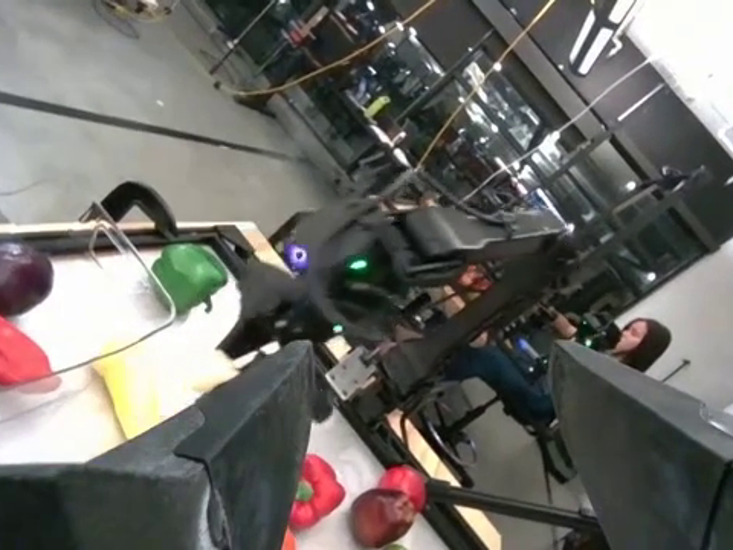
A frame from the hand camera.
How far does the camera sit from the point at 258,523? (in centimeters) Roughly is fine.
approximately 7 centimetres
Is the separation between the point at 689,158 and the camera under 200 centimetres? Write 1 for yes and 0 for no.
0
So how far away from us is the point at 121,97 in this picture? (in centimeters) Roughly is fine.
approximately 272 centimetres
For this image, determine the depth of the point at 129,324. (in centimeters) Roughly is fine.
approximately 55 centimetres
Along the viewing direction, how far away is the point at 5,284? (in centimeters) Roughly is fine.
approximately 40 centimetres
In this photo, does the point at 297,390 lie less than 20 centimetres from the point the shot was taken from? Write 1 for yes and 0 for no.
1
